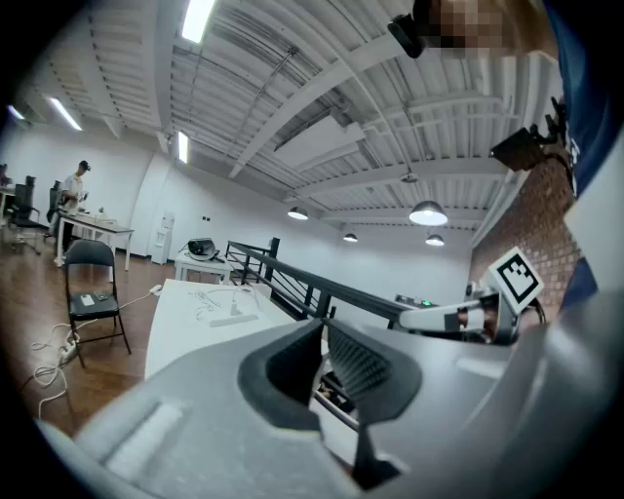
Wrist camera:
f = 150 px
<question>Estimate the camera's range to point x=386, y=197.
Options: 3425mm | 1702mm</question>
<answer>3425mm</answer>
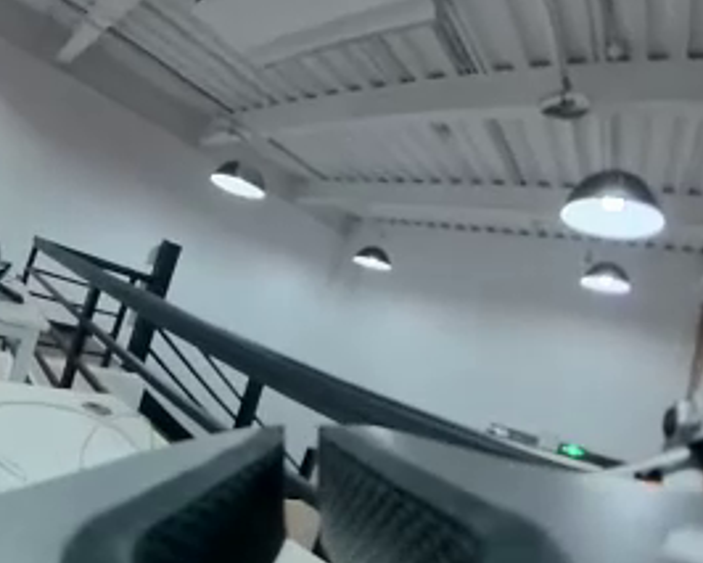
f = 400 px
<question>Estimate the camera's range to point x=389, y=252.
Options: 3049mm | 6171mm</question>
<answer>6171mm</answer>
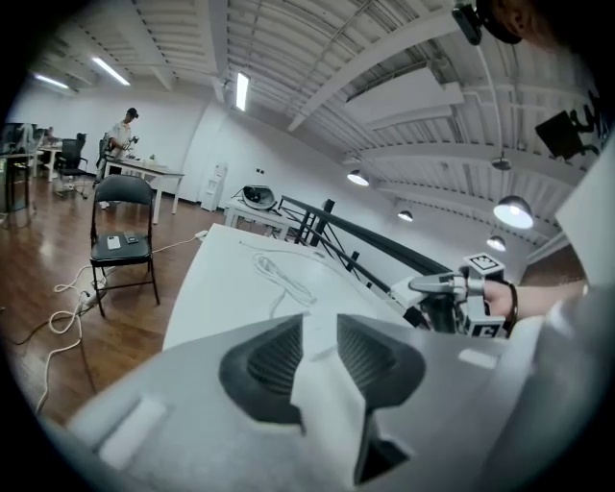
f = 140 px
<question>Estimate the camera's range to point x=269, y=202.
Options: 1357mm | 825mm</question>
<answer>1357mm</answer>
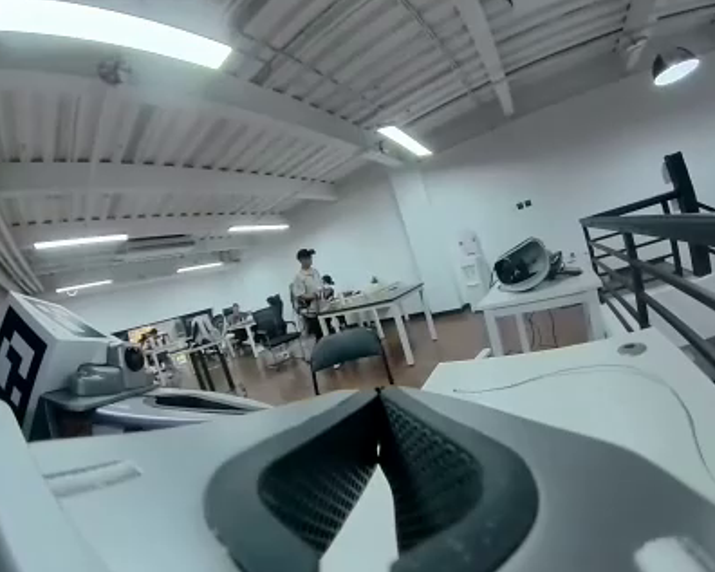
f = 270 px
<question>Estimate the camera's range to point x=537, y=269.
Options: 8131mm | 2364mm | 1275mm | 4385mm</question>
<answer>1275mm</answer>
